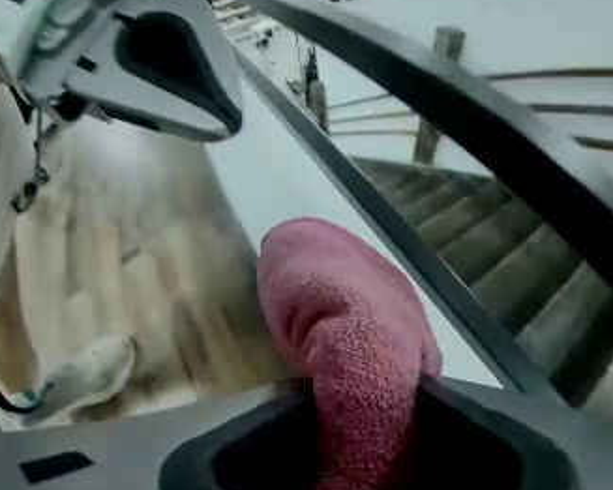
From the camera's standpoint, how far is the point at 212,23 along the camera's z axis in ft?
0.55

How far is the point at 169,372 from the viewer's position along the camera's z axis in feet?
1.78

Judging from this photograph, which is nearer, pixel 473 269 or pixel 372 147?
pixel 473 269

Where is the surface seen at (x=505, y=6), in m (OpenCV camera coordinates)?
(1.041, -1.369, 1.058)

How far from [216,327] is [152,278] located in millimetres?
219

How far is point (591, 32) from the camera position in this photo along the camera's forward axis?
716mm

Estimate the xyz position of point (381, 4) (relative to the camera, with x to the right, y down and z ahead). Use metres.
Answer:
(0.543, -2.065, 1.945)

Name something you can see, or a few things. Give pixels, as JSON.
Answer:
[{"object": "cloth", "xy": [342, 316]}]

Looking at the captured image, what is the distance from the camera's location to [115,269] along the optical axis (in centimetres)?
69.9

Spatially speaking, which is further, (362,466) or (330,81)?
(330,81)

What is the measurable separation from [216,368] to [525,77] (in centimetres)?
194.2

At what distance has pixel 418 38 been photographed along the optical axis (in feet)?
5.86

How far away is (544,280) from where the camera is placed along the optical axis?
909mm

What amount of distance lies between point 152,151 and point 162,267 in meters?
0.48

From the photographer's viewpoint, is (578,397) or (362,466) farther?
(578,397)

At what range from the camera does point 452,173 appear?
1.97m

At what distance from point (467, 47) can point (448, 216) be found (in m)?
1.17

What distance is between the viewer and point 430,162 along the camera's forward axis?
2.35 meters
